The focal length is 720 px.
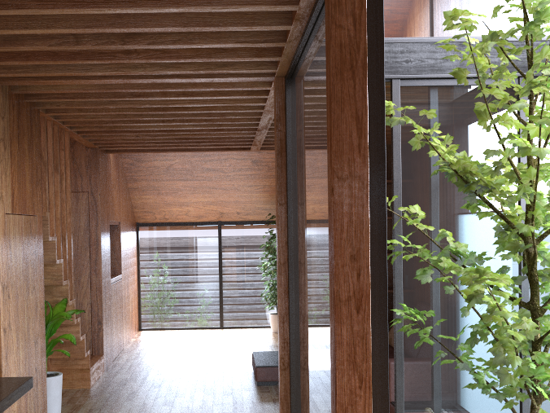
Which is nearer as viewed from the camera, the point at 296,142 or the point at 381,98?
the point at 381,98

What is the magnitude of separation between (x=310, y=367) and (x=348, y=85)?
1670mm

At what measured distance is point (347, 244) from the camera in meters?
2.00

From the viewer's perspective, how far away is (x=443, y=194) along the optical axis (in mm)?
4177

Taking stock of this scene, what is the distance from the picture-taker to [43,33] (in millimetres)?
3293

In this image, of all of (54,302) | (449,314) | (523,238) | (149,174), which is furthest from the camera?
(149,174)

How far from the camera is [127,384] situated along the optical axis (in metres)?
6.63

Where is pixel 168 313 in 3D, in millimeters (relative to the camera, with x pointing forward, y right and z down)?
(10310, -1548, 1542)

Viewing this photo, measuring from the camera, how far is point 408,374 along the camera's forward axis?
13.6 feet

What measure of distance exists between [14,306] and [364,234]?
2.89 m

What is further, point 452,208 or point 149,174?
point 149,174

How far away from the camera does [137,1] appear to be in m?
2.77

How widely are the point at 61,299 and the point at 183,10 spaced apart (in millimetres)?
3522

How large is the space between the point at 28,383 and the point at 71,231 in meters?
2.69

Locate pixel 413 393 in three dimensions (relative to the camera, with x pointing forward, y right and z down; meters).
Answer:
(4.13, 0.79, 1.07)

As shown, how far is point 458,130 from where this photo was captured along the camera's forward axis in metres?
4.20

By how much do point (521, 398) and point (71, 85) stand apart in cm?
301

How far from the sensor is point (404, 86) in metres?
4.18

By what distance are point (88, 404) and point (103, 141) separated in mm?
2455

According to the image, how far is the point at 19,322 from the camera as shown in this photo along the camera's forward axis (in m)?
4.29

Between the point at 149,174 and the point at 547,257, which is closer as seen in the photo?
the point at 547,257

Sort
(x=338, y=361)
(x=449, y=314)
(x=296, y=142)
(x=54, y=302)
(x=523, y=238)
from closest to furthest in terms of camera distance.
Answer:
(x=338, y=361) < (x=523, y=238) < (x=296, y=142) < (x=449, y=314) < (x=54, y=302)

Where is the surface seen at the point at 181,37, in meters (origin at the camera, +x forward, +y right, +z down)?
(3.34, -0.43, -0.77)
